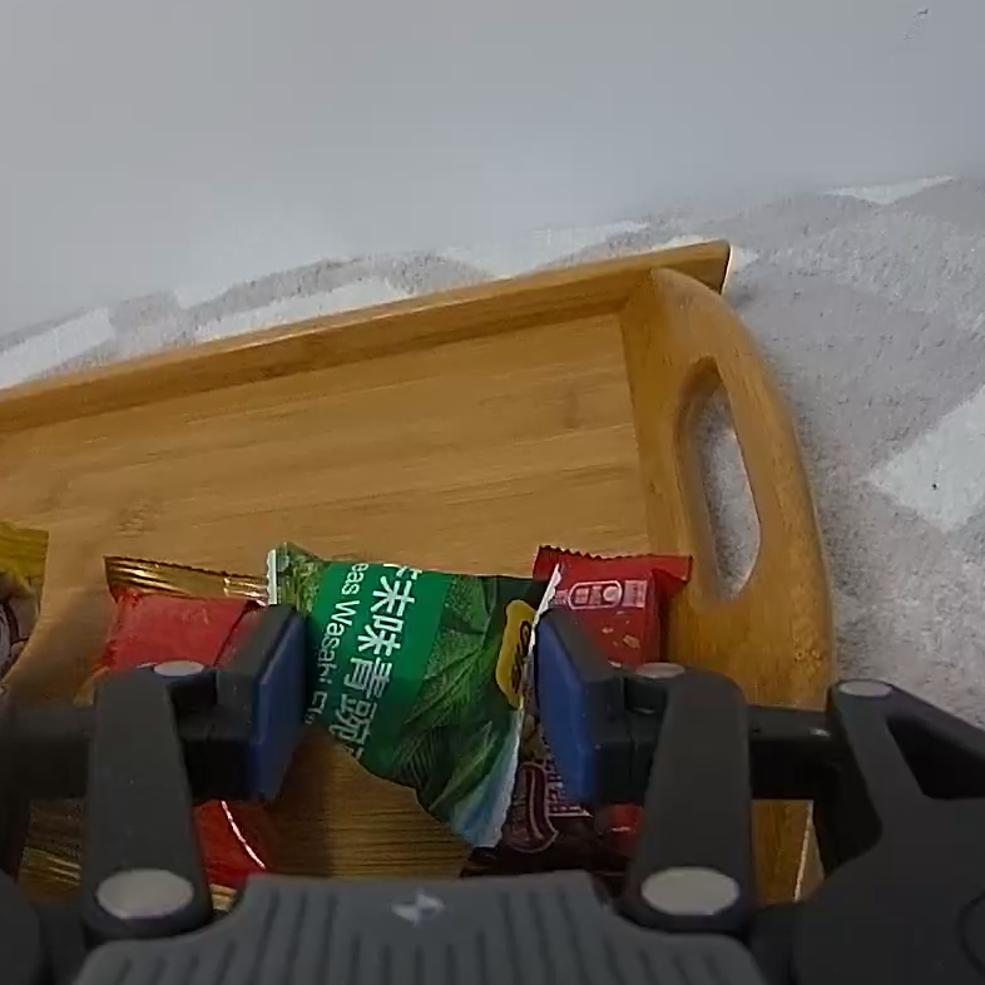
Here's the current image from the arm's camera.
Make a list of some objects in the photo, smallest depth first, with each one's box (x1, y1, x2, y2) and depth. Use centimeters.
- red snack packet: [23, 581, 277, 910], 16.2 cm
- red snack packet: [464, 546, 692, 883], 19.4 cm

